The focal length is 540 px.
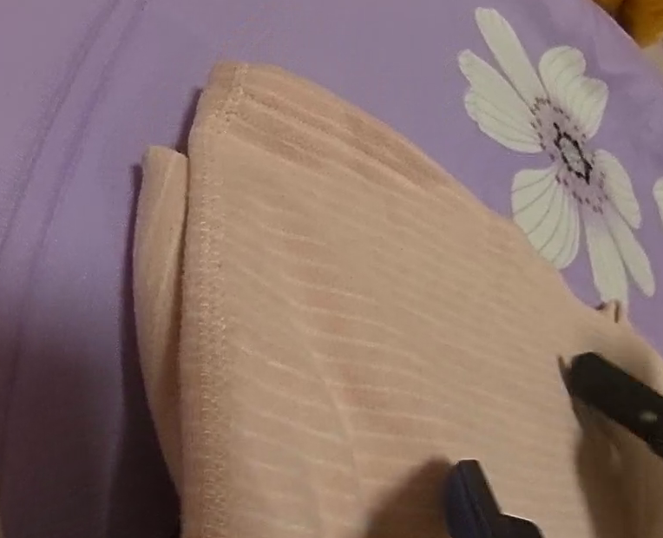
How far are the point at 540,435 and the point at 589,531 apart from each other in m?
0.046

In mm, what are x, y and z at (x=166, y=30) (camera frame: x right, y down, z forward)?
(-55, -80, 159)

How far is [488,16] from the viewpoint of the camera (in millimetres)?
356

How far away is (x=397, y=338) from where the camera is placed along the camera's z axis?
0.458 feet

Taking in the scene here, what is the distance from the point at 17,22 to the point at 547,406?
212 millimetres

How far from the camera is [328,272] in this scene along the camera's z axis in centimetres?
13.6

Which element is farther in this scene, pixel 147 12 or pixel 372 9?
pixel 372 9

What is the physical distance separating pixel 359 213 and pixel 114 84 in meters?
0.081

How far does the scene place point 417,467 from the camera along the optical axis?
12.3cm

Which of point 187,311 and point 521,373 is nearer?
point 187,311

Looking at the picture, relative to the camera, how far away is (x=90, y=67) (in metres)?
0.135

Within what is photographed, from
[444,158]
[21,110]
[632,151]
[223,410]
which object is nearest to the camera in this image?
[223,410]

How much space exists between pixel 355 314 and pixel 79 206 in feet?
0.241

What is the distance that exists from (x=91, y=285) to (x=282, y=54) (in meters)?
0.121

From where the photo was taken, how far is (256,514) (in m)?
0.085

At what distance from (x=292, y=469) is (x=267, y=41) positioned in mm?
156

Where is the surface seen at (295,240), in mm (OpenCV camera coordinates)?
(-9, -7, 134)

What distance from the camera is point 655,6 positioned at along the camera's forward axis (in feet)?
1.372

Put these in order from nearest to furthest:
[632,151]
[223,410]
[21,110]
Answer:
1. [223,410]
2. [21,110]
3. [632,151]

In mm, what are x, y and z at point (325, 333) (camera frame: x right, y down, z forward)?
(-1, 15, 126)

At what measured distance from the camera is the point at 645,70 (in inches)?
16.61

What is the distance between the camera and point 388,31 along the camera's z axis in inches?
9.96

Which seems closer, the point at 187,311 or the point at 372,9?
the point at 187,311
